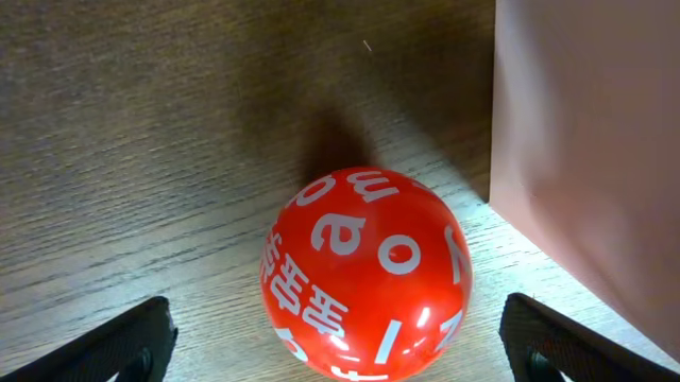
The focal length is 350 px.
[request] Find the left/right offset of the red ball relative to the tips of the gripper.
[reply] 0.3 inches right
[request] Up or down relative to the camera picture to get the arm pointing at the red ball?
1) down
2) up
[reply] 2)
